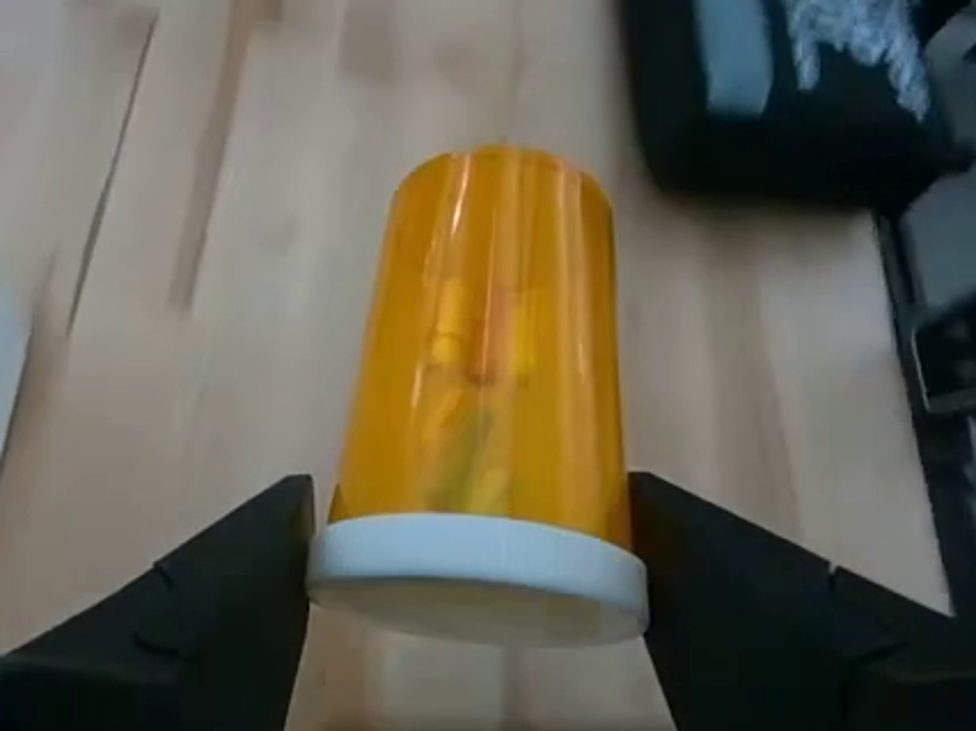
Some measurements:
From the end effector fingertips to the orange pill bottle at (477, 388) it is 28 mm.
